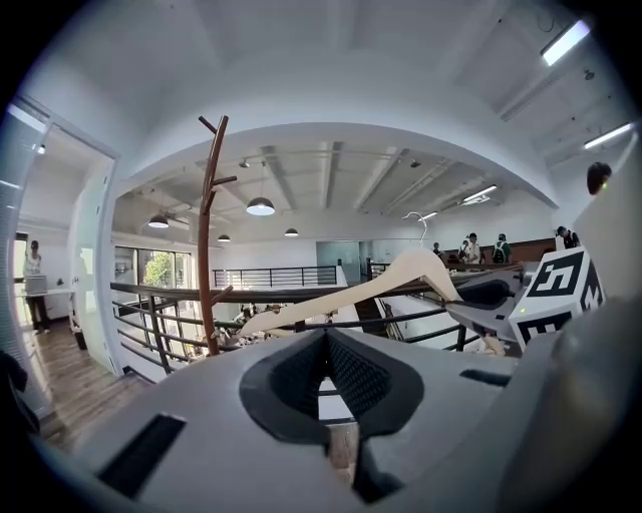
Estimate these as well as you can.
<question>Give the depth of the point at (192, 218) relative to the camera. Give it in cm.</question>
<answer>Approximately 404.1 centimeters</answer>
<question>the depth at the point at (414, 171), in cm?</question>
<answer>Approximately 344.8 centimeters</answer>
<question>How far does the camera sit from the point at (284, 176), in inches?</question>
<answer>Approximately 158.3 inches</answer>
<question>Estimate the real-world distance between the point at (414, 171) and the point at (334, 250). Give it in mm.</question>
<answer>Approximately 4414 millimeters</answer>
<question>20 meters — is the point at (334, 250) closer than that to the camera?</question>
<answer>Yes</answer>
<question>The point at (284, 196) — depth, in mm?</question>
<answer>Approximately 5043 millimeters</answer>
